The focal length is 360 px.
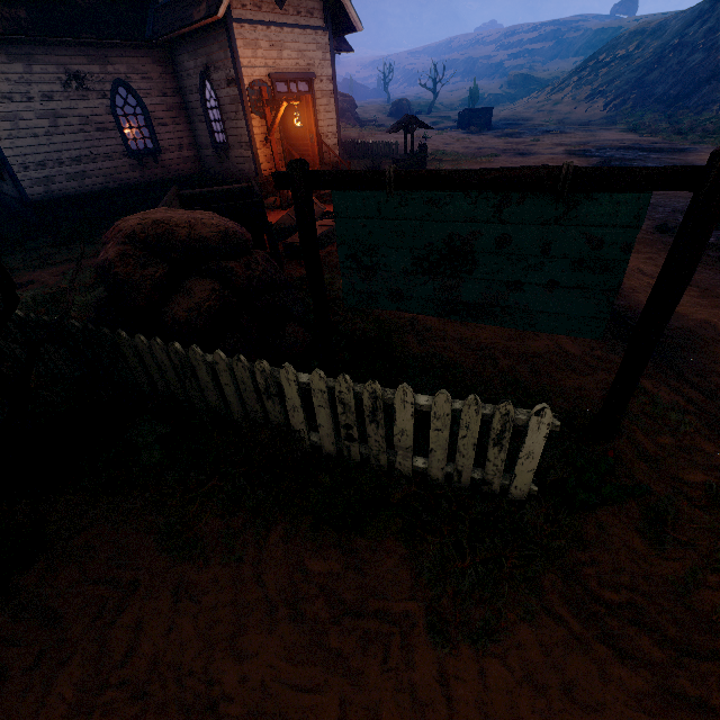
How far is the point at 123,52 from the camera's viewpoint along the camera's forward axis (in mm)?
11727

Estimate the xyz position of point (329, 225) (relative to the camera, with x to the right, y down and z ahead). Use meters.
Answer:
(-0.76, -3.29, 8.82)

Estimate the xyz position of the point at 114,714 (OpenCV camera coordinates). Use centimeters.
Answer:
(-140, 202, 205)

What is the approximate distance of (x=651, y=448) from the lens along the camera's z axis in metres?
3.26

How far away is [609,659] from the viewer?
209 centimetres

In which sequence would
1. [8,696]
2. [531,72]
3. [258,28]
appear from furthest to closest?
1. [531,72]
2. [258,28]
3. [8,696]

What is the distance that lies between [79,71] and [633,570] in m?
17.1

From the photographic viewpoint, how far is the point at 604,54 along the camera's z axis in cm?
4184

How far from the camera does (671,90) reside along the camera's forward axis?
30.6 m

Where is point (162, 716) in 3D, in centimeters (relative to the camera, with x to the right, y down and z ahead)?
(-112, 202, 204)

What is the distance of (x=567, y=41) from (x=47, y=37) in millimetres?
90868

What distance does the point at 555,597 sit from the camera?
7.73 feet

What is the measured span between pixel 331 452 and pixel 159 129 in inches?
599

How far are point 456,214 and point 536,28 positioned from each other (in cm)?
10434

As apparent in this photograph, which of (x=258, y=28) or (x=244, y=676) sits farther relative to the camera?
(x=258, y=28)

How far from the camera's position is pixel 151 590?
2590 millimetres

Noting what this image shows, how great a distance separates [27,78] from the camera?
10430 millimetres

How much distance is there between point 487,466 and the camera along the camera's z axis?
2.82 m

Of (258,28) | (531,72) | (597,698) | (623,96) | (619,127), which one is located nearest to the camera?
(597,698)

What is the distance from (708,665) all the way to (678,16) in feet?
201

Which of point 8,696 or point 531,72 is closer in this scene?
point 8,696

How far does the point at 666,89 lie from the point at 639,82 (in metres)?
3.82
